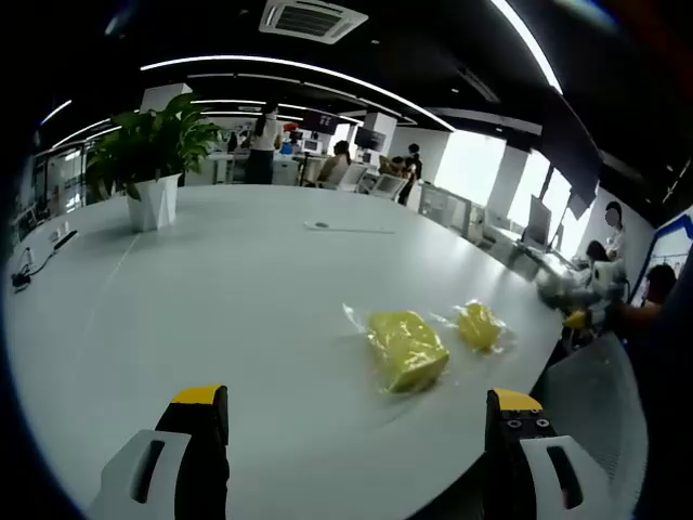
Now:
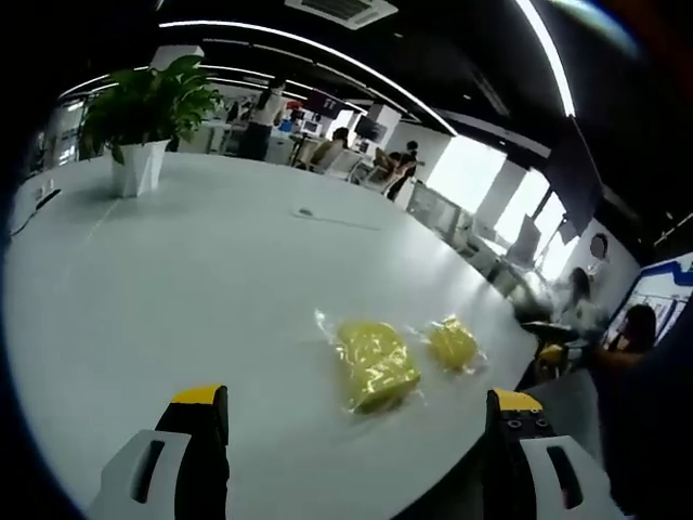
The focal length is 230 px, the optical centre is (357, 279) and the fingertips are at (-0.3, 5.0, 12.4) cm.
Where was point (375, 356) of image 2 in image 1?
[405, 339]
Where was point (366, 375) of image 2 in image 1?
[399, 355]
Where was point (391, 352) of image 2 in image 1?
[419, 335]
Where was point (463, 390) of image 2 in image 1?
[493, 368]
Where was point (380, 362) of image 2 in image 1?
[410, 344]
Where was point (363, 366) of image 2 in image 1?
[394, 349]
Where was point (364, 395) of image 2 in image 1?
[398, 375]
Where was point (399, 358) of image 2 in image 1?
[427, 339]
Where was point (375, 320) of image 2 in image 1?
[401, 309]
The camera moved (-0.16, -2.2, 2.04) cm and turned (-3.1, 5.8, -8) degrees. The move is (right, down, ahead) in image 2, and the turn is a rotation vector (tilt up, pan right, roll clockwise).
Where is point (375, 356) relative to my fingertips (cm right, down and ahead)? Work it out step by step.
Same point in image 1: (405, 339)
Lens distortion: small
With the camera's turn undone = (405, 339) rotated by (3.1, -5.8, 8) degrees = (373, 329)
Parallax in y = 329 - 356 = -27 px
Pixels from centre = 329 - 279 = 50 px
Depth = (focal length * move down - pixels from centre * move ahead) / parallax = (230 * (-2.2) - 50 * 2.04) / (-27) = (-506 - 102) / (-27) = -608 / (-27) = 22.5 cm
Right of the camera ≈ 1.8 cm
Down from the camera ≈ 7.8 cm
Offset = (right, down, depth) - fingertips = (1.8, 7.8, 22.5) - (-0.3, 5.0, 12.4) = (2.1, 2.8, 10.1) cm
Would closing now pinch that exact spot? no
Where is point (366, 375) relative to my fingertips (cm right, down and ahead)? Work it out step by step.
Same point in image 1: (399, 355)
Lens distortion: small
With the camera's turn undone = (399, 355) rotated by (3.1, -5.8, 8) degrees = (365, 344)
Parallax in y = 344 - 375 = -31 px
Pixels from centre = 344 - 279 = 65 px
Depth = (focal length * move down - pixels from centre * move ahead) / parallax = (230 * (-2.2) - 65 * 2.04) / (-31) = (-506 - 132.6) / (-31) = -638.6 / (-31) = 20.6 cm
Right of the camera ≈ 0.8 cm
Down from the camera ≈ 9.1 cm
Offset = (right, down, depth) - fingertips = (0.8, 9.1, 20.6) - (-0.3, 5.0, 12.4) = (1.1, 4.1, 8.2) cm
Would closing now pinch that exact spot? no
